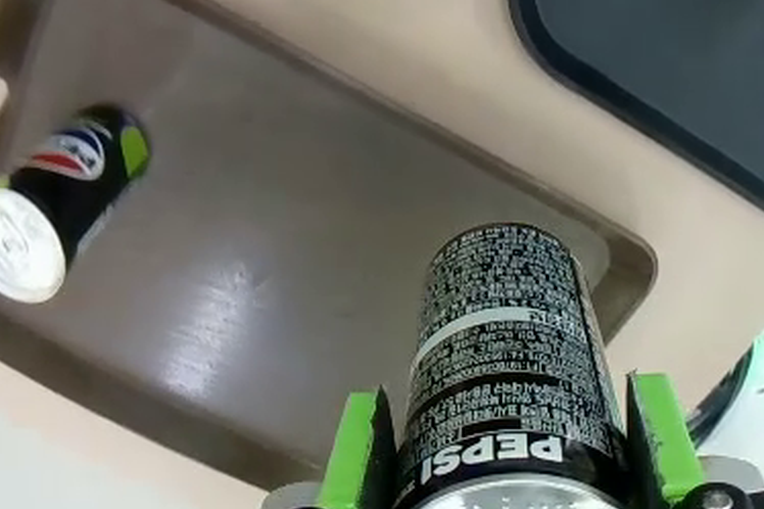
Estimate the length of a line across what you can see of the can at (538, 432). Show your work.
Physical size: about 4.1 cm
Edge pixels: (405, 432), (622, 432)
Size in the image = 622 - 405 = 217 px
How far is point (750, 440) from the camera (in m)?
0.617
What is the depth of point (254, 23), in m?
0.353
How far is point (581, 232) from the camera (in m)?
0.418
